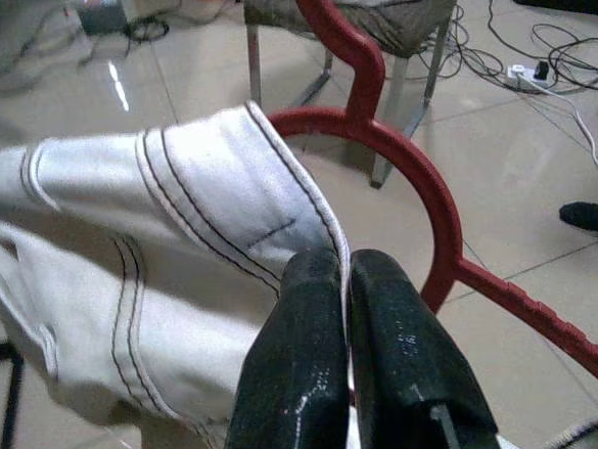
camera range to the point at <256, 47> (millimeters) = 966
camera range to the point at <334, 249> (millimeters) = 91
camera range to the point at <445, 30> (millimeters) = 1085
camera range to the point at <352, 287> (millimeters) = 85
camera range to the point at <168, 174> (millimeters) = 106
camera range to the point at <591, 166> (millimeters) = 1118
